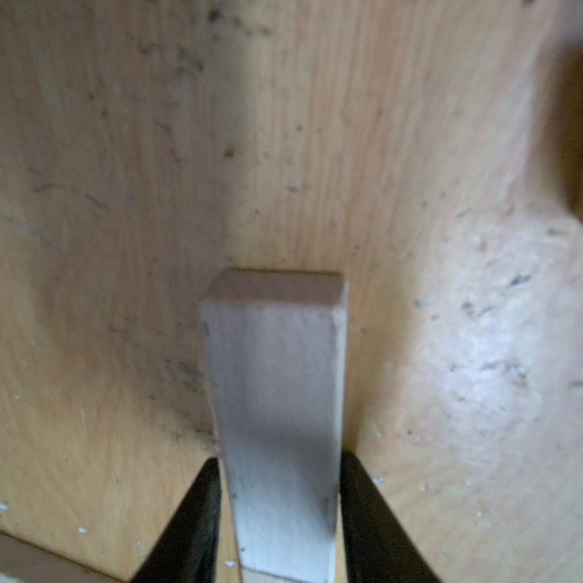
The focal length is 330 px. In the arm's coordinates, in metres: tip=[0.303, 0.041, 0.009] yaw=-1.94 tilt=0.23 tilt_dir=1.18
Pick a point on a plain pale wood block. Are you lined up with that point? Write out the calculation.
Plain pale wood block: at (275, 318)
Going straight down, the gripper lands at: (272, 475)
Offset right in the image ~ 0.003 m
Offset up in the image ~ 0.056 m
Image right, in the arm's axes = (cos(yaw), sin(yaw)) = (cos(-1.94), sin(-1.94)) = (-0.361, -0.933)
Image up, in the arm's axes = (-sin(yaw), cos(yaw)) = (0.933, -0.361)
Move = offset right * image right + offset up * image up = 0.003 * (-0.361, -0.933) + 0.056 * (0.933, -0.361) = (0.051, -0.023) m
Goal = tip + move = (0.303, 0.041) + (0.051, -0.023) = (0.354, 0.018) m
Distance to move = sqrt(0.051**2 + (-0.023)**2) = 0.056 m
Lined up (within 0.02 m)? 0.056 >= 0.02, so no
